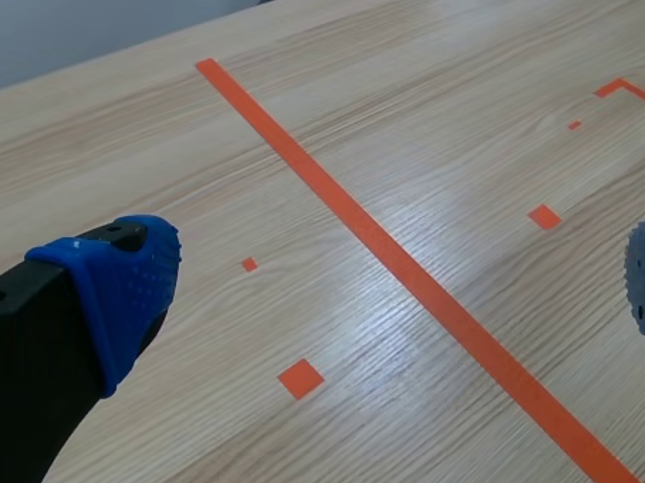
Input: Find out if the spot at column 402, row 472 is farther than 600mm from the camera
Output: no
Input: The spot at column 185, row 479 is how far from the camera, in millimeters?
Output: 298mm
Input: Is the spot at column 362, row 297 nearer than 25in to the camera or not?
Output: yes
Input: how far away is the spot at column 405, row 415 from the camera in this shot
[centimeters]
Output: 31.5cm
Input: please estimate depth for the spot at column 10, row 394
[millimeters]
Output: 77mm
